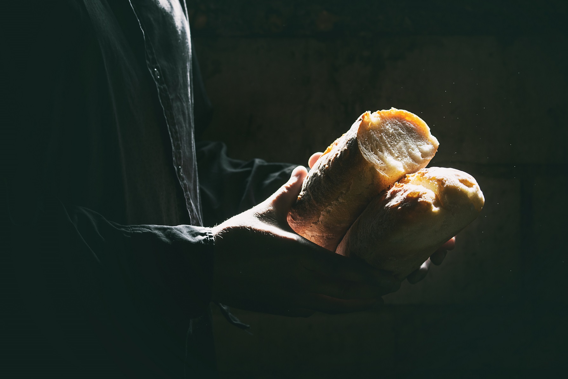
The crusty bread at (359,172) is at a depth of 14.6 inches.
